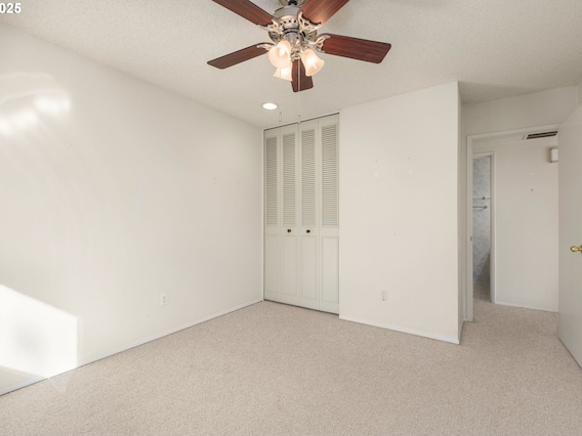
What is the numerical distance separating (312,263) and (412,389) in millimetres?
1973

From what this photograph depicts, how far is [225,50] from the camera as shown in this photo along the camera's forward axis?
88.1 inches

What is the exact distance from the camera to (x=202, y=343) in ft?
8.97

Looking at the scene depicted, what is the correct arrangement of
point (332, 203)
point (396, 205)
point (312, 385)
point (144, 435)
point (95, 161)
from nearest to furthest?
point (144, 435) → point (312, 385) → point (95, 161) → point (396, 205) → point (332, 203)

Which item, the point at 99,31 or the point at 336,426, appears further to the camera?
the point at 99,31

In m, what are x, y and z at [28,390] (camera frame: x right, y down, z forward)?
(-1.73, 1.15, 2.04)

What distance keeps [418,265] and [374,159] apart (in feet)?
3.86

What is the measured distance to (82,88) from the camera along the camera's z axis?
2.38 meters

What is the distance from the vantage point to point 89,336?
7.85ft

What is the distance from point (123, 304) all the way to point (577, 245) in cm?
373

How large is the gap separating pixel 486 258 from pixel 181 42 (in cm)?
523

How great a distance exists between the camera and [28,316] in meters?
2.09

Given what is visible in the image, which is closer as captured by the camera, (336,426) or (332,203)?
(336,426)

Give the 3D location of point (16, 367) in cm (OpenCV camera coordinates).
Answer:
(-181, 100, 204)

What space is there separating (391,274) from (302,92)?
6.71 ft

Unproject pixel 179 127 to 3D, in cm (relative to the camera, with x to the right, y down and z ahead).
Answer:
(-113, -93, 308)

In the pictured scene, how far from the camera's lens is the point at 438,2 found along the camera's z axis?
1687 mm

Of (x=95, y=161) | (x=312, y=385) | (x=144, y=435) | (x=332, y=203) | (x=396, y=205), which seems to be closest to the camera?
(x=144, y=435)

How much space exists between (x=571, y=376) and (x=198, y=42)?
357cm

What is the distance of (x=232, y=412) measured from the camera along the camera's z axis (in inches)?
68.8

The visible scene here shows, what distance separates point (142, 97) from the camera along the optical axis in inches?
109

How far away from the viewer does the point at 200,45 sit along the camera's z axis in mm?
2175
